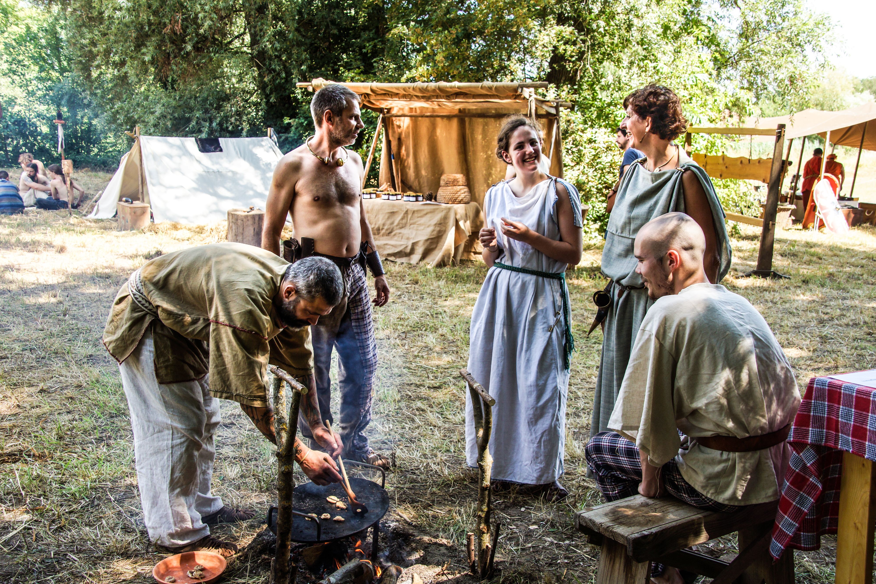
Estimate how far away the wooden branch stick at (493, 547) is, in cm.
237.5
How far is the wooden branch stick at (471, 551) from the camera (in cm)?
243.4
